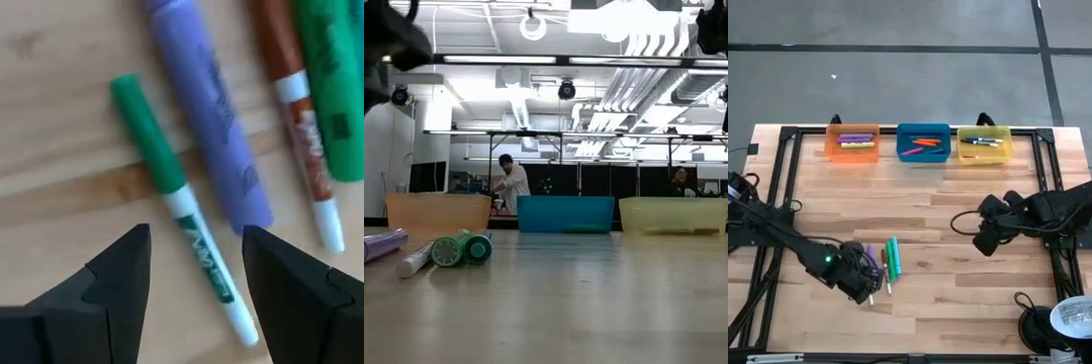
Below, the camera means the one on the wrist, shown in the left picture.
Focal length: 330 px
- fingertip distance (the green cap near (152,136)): 4.5 cm.
